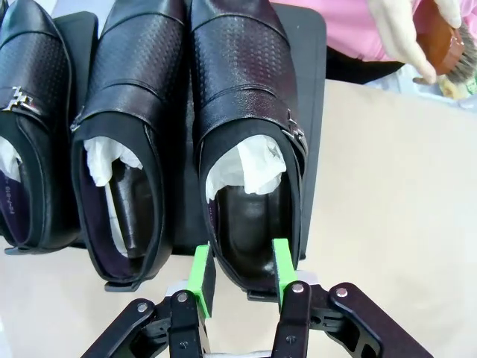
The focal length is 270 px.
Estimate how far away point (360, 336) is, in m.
0.080
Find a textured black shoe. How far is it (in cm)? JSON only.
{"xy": [244, 81], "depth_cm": 16.7}
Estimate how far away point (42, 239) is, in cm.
17.0
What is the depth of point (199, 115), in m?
0.173
